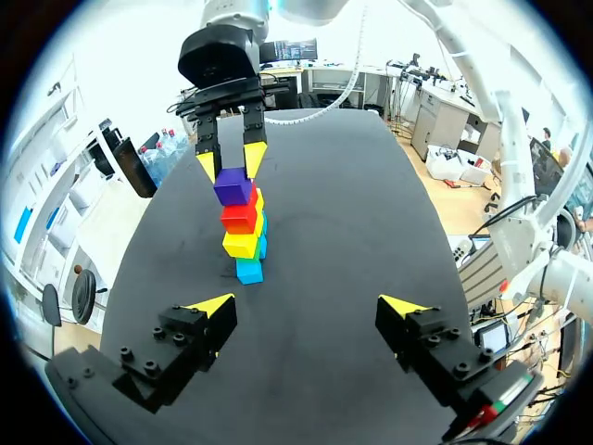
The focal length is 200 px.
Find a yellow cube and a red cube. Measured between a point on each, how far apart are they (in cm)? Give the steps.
Yellow cube: at (239, 246), depth ≈ 20.6 cm
Red cube: at (237, 218), depth ≈ 19.2 cm
Difference across the image ≈ 3.0 cm
Depth difference = 20.6 - 19.2 = 1.4 cm
Total distance = √(difference across the image² + depth difference²) = √(3.0² + 1.4²) = 3.3 cm
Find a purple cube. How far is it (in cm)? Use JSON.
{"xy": [232, 185], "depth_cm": 17.5}
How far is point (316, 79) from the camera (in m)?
2.18
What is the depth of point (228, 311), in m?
0.09
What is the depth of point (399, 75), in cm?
166.3
